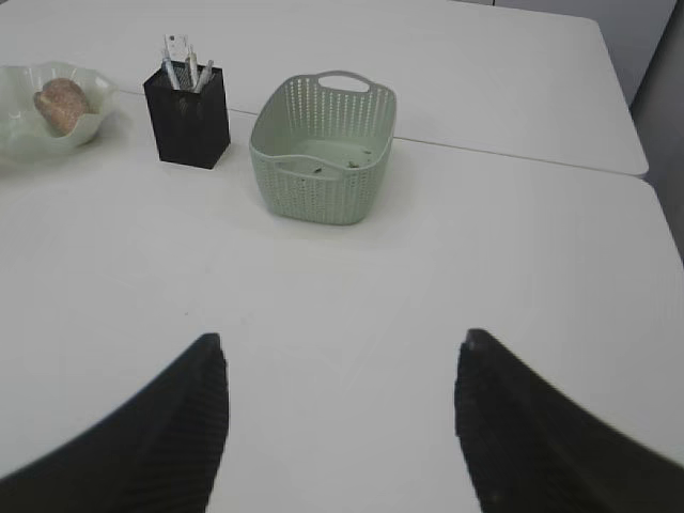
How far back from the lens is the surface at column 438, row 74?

916 mm

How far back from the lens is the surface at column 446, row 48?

996 mm

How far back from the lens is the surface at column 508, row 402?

88 mm

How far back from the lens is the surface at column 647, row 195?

679 mm

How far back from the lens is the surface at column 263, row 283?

538 mm

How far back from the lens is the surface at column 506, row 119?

812 mm

